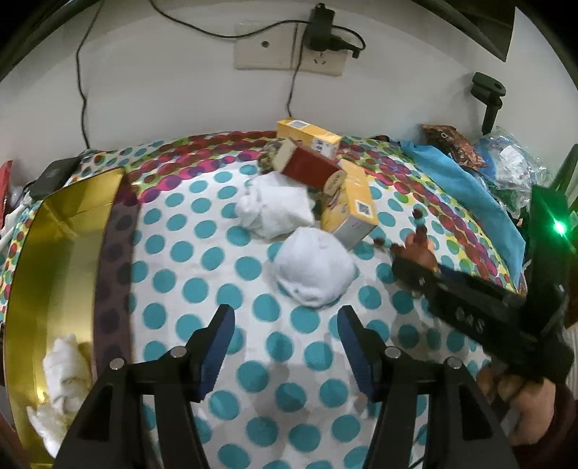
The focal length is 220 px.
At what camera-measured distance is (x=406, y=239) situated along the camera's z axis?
19.6 cm

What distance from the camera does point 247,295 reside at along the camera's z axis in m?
0.183

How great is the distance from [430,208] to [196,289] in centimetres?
32.9

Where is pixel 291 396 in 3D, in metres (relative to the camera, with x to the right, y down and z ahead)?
(0.004, 0.110, 0.139)

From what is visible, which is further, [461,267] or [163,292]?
[461,267]

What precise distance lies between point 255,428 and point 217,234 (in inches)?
7.08

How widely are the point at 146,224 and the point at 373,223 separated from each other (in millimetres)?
236

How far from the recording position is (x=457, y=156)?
0.984 feet

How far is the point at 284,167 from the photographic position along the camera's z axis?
0.579 feet

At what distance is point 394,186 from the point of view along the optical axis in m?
0.298

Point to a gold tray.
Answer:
(60, 234)

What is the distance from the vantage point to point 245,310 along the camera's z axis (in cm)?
17.5

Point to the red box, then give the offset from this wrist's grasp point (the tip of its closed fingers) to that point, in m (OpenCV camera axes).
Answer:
(311,169), offset (0.023, -0.104, 0.052)

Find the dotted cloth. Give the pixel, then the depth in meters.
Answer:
(202,224), 0.222 meters

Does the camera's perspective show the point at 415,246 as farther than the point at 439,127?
No

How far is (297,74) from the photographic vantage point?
0.273m

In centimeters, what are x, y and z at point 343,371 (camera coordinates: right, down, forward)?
(4.6, 9.8, 15.3)

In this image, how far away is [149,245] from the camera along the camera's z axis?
0.658 feet

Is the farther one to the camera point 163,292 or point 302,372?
point 163,292

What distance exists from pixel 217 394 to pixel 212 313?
0.068 metres
